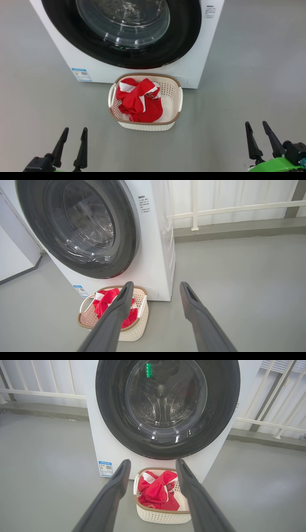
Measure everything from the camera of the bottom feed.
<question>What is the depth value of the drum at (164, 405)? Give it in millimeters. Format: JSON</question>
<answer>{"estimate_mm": 485}</answer>
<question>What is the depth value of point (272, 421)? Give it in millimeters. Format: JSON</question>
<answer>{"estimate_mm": 1465}</answer>
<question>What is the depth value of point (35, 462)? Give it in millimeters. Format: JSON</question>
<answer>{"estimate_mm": 732}</answer>
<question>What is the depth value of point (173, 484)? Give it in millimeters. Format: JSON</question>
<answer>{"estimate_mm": 580}</answer>
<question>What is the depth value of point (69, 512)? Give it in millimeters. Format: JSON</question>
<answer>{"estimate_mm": 505}</answer>
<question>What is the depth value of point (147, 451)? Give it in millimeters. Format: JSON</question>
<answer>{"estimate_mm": 518}</answer>
